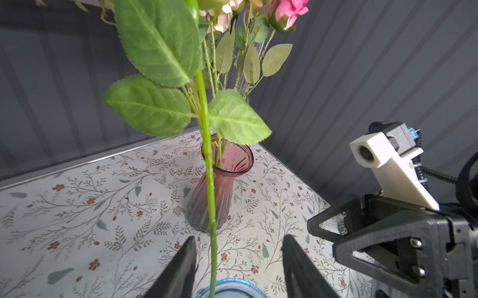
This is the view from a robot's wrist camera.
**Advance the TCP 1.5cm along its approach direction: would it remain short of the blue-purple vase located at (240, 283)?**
yes

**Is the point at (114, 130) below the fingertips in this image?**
no

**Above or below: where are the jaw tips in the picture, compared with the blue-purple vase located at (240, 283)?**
above

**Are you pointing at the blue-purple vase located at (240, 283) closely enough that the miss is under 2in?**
no

